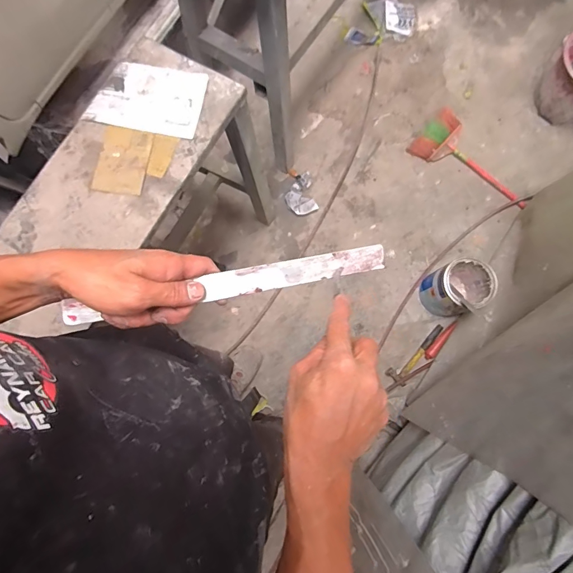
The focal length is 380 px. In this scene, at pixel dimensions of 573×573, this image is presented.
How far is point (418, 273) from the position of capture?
1415 mm

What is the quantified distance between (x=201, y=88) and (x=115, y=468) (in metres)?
0.751

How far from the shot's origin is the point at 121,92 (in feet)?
2.554

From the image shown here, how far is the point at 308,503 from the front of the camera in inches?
11.22

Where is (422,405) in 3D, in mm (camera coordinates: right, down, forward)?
(369, 322, 1024)

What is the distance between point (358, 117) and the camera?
155.5cm

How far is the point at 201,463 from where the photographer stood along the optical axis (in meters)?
0.298

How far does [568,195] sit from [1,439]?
55.28 inches

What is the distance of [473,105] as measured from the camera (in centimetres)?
158.6

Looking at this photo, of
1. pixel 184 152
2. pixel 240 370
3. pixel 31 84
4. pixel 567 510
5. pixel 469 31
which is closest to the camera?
pixel 567 510

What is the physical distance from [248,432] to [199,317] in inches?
38.27

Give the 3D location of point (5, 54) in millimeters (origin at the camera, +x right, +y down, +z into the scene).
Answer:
(-589, -486, 793)

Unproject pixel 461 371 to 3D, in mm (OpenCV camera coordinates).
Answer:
(434, 212, 939)

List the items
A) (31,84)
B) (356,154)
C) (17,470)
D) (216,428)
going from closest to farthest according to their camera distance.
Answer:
(17,470)
(216,428)
(31,84)
(356,154)

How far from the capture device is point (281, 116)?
1.179 meters

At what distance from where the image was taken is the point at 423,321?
1.383 metres

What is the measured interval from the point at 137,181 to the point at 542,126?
65.39 inches

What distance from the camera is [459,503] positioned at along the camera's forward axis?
0.763m

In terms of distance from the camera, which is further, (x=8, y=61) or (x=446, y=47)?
(x=446, y=47)

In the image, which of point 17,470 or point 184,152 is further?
point 184,152

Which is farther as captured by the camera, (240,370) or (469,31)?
(469,31)

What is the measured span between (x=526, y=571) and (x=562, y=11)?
220.7 cm

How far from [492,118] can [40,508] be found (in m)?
1.881
